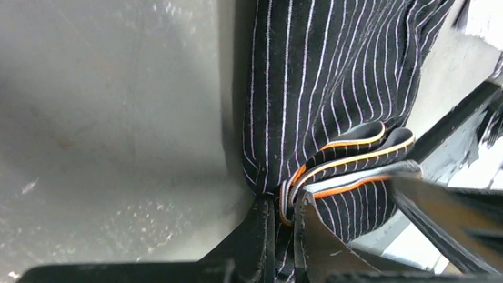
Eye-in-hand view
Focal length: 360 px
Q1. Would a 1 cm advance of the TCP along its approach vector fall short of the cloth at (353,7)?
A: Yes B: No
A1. A

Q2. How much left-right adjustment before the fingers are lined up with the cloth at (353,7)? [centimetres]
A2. 2.0 cm to the right

